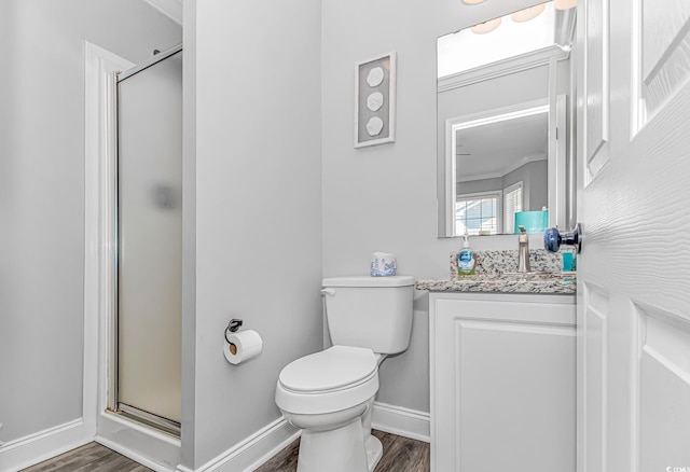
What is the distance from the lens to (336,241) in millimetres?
2158

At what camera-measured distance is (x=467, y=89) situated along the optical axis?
1841 millimetres

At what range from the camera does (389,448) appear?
1.76 metres

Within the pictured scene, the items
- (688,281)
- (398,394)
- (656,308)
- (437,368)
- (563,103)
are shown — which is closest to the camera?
(688,281)

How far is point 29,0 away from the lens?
67.7 inches

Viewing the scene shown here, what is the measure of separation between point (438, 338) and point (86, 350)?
1755mm

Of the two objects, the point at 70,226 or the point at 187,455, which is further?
the point at 70,226

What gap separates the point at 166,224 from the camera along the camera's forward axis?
1.75 m

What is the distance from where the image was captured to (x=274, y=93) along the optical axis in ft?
6.13

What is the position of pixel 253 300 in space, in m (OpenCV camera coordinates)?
(-0.42, 0.29, 1.68)

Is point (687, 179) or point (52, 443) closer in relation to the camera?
point (687, 179)

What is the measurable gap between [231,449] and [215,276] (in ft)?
2.38

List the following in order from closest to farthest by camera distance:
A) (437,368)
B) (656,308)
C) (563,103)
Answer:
1. (656,308)
2. (437,368)
3. (563,103)

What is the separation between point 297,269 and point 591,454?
1.51 metres

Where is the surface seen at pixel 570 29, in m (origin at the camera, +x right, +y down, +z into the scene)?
(0.99, -0.91, 1.61)

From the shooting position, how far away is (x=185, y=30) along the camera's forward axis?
1467 mm

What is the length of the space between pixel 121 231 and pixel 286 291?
93 cm

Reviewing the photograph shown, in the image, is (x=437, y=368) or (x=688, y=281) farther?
(x=437, y=368)

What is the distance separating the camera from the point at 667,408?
30cm

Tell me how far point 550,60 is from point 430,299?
1270mm

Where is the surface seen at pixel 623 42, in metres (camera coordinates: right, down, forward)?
(0.33, -0.23, 0.44)

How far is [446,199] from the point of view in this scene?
1869mm

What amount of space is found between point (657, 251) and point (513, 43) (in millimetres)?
1776
